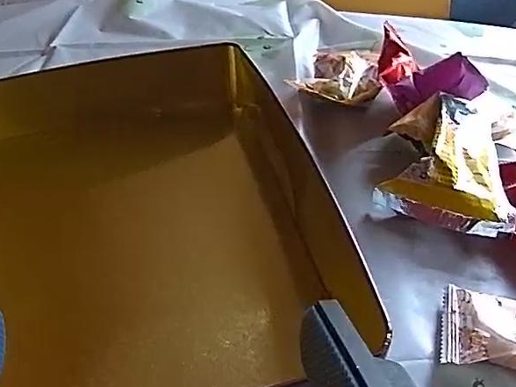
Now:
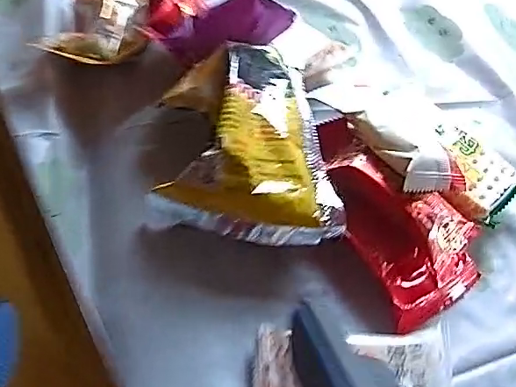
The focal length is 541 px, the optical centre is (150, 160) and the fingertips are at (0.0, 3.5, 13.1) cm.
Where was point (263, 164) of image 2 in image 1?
[462, 171]
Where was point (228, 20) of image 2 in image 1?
[440, 77]
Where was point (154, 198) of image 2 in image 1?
[378, 194]
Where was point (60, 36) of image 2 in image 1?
[308, 80]
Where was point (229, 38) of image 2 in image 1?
[440, 89]
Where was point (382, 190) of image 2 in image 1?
out of view
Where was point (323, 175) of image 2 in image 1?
[502, 191]
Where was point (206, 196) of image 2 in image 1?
[420, 189]
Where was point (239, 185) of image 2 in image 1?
[445, 182]
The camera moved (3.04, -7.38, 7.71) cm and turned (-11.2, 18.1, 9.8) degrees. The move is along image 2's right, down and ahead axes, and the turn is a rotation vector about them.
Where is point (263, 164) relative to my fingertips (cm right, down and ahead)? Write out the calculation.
Match in image 1: (462, 171)
Lens distortion: large, but it mostly cancels out here
Without the rotation = (462, 171) rotated by (11.2, -18.1, -9.8) degrees = (257, 34)
Parallax in y = 34 - 164 = -130 px
Pixels from centre = 34 - 160 = -126 px
Depth = (focal length · move down - pixels from centre · move ahead) / parallax = (541 · (-7.38) - (-126) · 7.71) / (-130) = (-3992.58 - (-971.46)) / (-130) = -3021.12 / (-130) = 23.2 cm
Right of the camera = (x - centre x) · depth / focal length = (263 - 150) · 23.2 / 541 = 4.8 cm
Down from the camera = (y - centre y) · depth / focal length = (164 - 160) · 23.2 / 541 = 0.2 cm
Offset = (right, down, depth) - fingertips = (4.8, 0.2, 23.2) - (0.0, 3.5, 13.1) = (4.8, -3.3, 10.1) cm
Between the fingers? no
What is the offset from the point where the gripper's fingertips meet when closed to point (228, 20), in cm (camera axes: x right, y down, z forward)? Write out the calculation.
Match in image 1: (440, 77)
Lens distortion: too large to triangulate
Estimated depth ≈ 26.6 cm
Right of the camera ≈ 4.0 cm
Down from the camera ≈ -7.1 cm
Offset = (right, down, depth) - fingertips = (4.0, -7.1, 26.6) - (0.0, 3.5, 13.1) = (4.0, -10.6, 13.5) cm
Between the fingers? no
